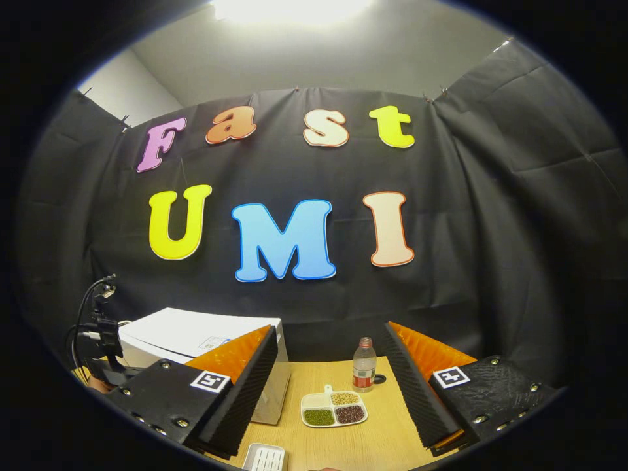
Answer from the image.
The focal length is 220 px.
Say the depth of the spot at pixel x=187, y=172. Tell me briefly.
Roughly 70.9 cm.
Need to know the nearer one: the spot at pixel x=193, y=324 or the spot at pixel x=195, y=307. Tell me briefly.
I'd say the spot at pixel x=193, y=324.
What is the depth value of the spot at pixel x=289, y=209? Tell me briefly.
72.0 cm.
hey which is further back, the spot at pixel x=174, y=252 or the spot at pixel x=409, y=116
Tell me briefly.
The spot at pixel x=409, y=116 is further.
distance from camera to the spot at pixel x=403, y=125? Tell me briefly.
The spot at pixel x=403, y=125 sits about 77.3 cm away.
